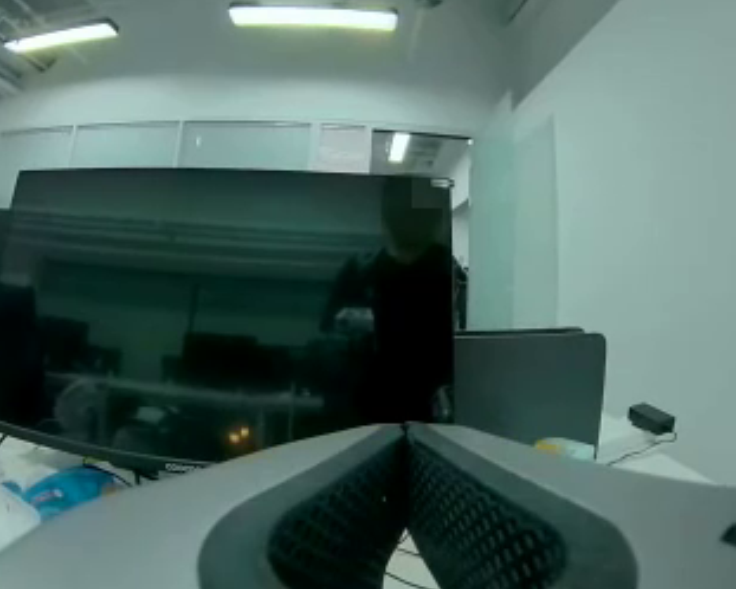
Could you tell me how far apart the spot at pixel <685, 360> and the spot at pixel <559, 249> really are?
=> about 1.25 m
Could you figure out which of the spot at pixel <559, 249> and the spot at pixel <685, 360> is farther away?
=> the spot at pixel <559, 249>
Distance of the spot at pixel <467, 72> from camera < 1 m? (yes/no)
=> no
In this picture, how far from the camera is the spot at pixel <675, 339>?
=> about 1.35 m
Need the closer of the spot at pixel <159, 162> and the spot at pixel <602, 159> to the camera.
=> the spot at pixel <602, 159>
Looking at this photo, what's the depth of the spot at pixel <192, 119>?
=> about 3.36 m
